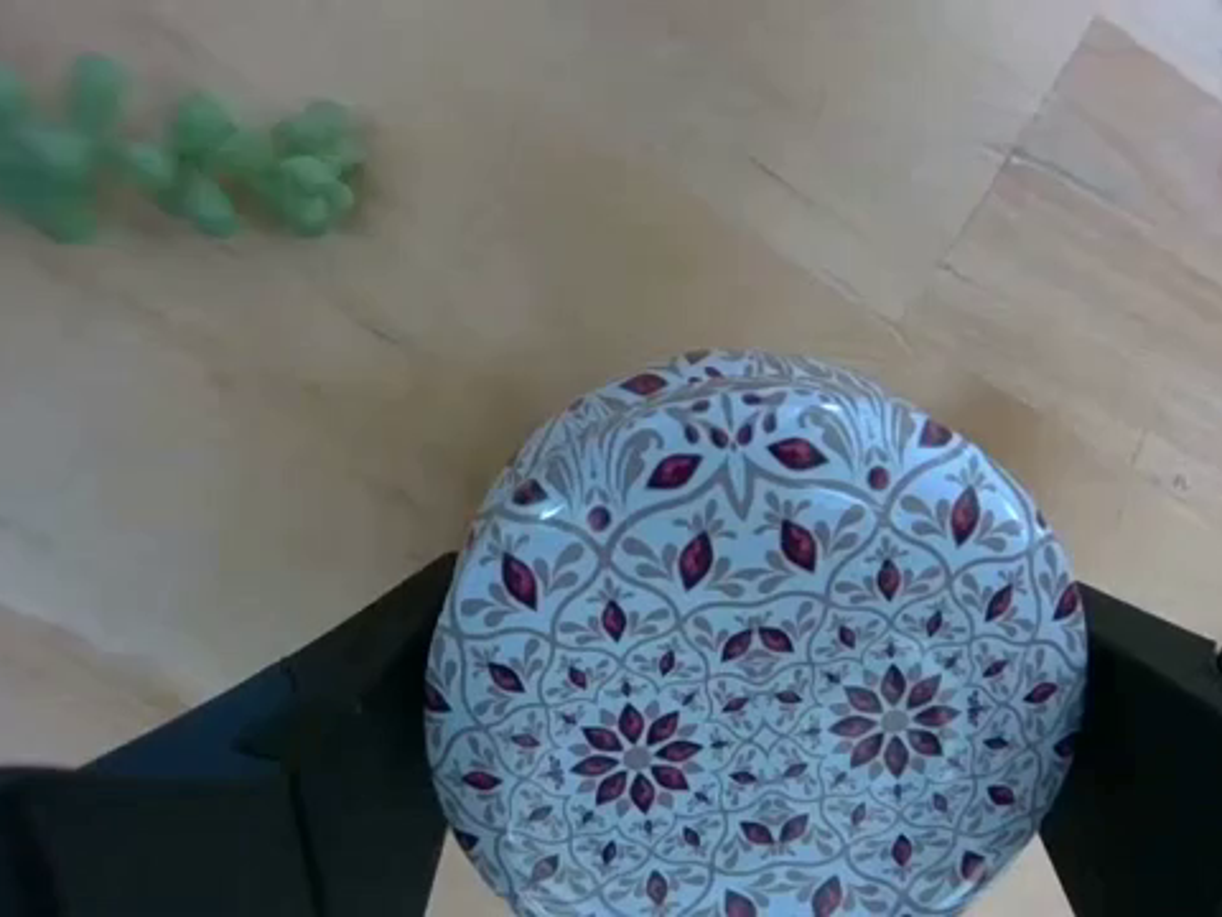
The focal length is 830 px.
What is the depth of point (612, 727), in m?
0.071
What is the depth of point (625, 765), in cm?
7.2
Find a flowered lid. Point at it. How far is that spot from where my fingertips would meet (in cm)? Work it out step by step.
Where the fingertips would meet: at (741, 596), depth ≈ 10.9 cm
Flowered lid: at (759, 648), depth ≈ 7.0 cm
Forward = object depth − fingertip depth = 7.0 − 10.9 = -3.9 cm
Right of the fingertips ≈ -0.2 cm
Down from the fingertips ≈ -0.2 cm
Straight-line distance = √(forward² + right² + down²) = √((-3.9)² + (-0.2)² + (-0.2)²) = 3.9 cm
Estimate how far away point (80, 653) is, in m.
0.112
